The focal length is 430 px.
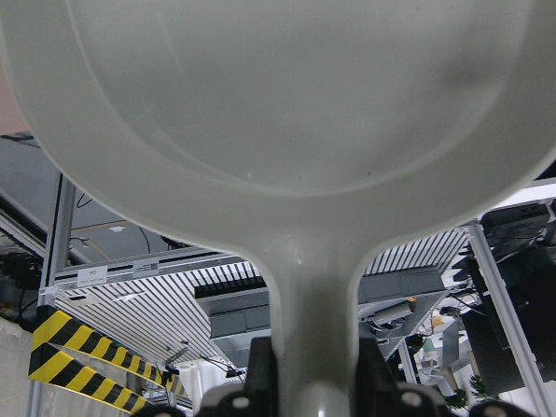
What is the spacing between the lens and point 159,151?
0.200 m

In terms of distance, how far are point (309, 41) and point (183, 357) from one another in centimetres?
188.2

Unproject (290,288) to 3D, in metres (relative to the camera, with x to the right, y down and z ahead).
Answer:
(0.004, 0.027, 0.145)

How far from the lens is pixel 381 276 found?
4.521ft

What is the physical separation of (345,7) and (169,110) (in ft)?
0.307

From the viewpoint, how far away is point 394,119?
202mm

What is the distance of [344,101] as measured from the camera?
20.6cm

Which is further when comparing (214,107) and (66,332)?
(66,332)

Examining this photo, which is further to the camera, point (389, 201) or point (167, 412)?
point (389, 201)

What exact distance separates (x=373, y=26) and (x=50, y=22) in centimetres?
13.6

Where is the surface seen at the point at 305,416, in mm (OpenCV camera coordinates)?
(8, 63, 130)

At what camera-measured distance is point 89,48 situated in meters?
0.188

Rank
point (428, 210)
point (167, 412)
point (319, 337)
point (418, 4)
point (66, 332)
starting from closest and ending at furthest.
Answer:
point (167, 412)
point (319, 337)
point (428, 210)
point (418, 4)
point (66, 332)

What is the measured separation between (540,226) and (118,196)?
1.434 metres

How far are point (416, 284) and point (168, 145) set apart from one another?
4.228 feet

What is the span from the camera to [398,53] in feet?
0.656

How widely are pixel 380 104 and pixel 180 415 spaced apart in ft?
0.515

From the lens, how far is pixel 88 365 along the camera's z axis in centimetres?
129.6

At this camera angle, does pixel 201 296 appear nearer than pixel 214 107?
No

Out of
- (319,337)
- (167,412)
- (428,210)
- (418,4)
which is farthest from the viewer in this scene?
(418,4)

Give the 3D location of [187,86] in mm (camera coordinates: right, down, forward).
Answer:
(-43, -58, 206)

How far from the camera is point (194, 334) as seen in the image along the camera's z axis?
161.0 cm

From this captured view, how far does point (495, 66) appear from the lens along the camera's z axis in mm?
185
